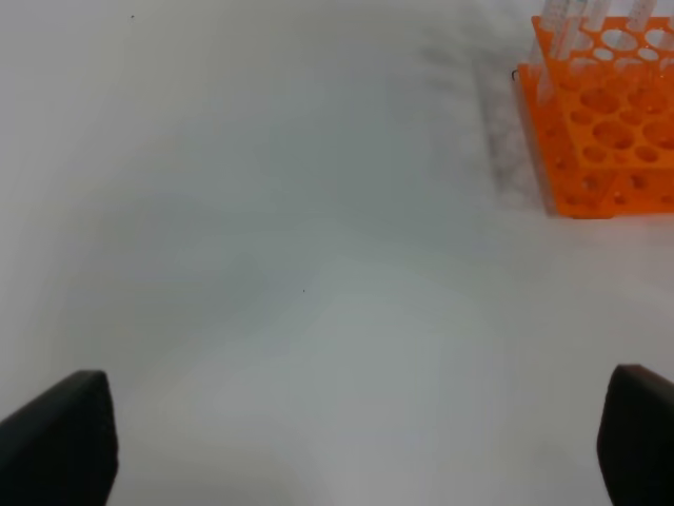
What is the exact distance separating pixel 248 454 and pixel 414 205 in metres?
0.196

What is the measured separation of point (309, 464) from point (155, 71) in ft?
1.083

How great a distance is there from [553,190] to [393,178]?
10.9 cm

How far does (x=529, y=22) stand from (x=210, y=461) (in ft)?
1.484

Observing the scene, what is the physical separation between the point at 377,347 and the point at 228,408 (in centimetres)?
8.9

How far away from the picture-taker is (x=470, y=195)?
1.430 ft

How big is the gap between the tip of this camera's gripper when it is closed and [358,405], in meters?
0.223

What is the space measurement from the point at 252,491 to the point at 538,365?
0.558 ft

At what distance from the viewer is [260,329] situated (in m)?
0.367

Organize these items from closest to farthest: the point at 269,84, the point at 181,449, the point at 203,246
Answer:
1. the point at 181,449
2. the point at 203,246
3. the point at 269,84

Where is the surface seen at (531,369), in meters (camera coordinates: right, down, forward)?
(0.105, 0.063, 0.359)

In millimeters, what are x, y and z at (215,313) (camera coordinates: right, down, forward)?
(-74, 33, 371)

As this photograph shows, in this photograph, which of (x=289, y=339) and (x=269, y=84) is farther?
(x=269, y=84)

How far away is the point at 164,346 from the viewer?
0.357 m

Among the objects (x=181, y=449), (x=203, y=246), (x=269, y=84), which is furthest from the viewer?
(x=269, y=84)

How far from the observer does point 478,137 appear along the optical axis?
47.1 centimetres

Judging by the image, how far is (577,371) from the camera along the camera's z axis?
0.359 metres

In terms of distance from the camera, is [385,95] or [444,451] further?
[385,95]

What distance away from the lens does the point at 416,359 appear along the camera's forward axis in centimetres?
35.9

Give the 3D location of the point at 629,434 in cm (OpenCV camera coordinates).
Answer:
(4.7, 2.9, 10.6)

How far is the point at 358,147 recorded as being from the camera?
1.506 feet

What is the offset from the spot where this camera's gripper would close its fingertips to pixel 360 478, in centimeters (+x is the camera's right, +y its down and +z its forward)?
(0.5, 7.9, 19.5)

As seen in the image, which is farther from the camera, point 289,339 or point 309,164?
point 309,164

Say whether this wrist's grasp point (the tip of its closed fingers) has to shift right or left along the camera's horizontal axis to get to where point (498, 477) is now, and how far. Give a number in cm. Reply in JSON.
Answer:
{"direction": "right", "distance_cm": 7.4}

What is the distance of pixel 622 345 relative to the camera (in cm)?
37.0

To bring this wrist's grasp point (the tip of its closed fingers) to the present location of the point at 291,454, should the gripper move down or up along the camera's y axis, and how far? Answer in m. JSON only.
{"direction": "down", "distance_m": 0.070}

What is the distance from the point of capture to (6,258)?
38.7cm
